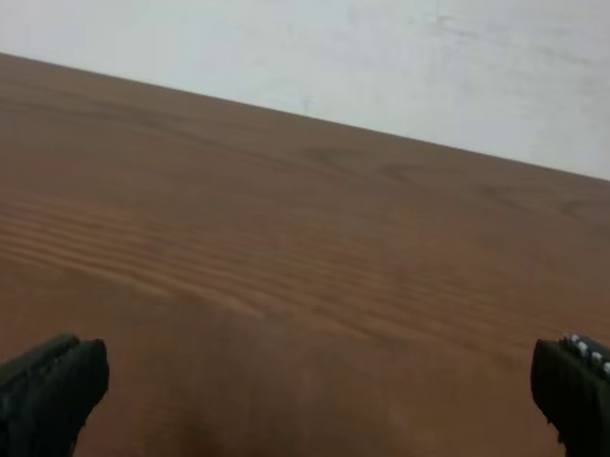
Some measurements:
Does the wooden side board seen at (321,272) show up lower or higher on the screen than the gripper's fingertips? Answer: The wooden side board seen at (321,272) is higher in the photo.
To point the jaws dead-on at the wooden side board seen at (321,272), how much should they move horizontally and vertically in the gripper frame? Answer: Shift 0.1 centimeters left and 15.3 centimeters down.
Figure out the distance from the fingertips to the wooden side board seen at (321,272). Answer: 29.2 centimeters, roughly.
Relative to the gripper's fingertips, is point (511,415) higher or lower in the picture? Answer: Point (511,415) is lower in the picture.
